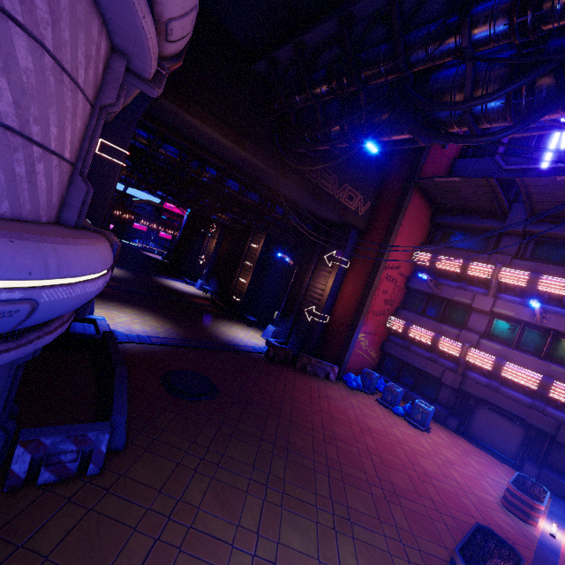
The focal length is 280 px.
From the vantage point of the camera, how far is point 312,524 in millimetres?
6484

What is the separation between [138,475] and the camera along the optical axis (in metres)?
6.12

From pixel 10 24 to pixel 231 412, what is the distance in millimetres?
9940

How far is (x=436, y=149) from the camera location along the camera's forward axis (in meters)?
17.4

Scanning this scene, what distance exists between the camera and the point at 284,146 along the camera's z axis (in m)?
13.0

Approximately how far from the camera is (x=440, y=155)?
58.6 feet

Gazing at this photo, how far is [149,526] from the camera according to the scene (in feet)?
17.0

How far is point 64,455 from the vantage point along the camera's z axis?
5438 millimetres

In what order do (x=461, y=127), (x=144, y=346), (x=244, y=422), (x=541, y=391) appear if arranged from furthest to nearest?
(x=541, y=391) → (x=144, y=346) → (x=244, y=422) → (x=461, y=127)

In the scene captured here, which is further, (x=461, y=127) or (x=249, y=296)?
(x=249, y=296)

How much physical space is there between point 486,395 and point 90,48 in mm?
19686

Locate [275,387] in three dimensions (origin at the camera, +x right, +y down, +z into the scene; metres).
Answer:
(-0.30, 4.85, 12.98)

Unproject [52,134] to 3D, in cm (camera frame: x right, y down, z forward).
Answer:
(-306, -197, 376)

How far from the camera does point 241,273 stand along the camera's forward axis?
26266 millimetres

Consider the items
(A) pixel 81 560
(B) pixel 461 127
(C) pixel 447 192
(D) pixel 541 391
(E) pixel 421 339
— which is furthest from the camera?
(E) pixel 421 339

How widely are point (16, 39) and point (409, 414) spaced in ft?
59.5

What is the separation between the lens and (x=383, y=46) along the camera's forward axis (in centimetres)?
771

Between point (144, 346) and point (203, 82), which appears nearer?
point (203, 82)

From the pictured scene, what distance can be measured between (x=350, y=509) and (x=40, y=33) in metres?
10.6

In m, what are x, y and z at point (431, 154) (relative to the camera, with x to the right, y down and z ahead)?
(9.02, -7.79, 17.12)

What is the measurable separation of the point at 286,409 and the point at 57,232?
32.9 ft

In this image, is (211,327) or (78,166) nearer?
(78,166)

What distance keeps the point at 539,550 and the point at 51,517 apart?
41.9 ft
